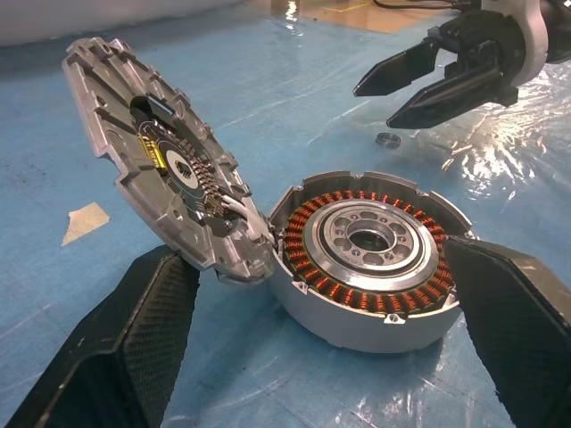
| the housing at (371, 255) to the spot at pixel (490, 35) dist | 0.194 metres. |
| estimated depth of the housing at (371, 255) | 0.152 metres. |
| shallower of the spot at pixel (565, 165) and the spot at pixel (535, 41) | The spot at pixel (535, 41). |
| deeper object, the spot at pixel (490, 35) vs the spot at pixel (86, 88) | The spot at pixel (490, 35). |
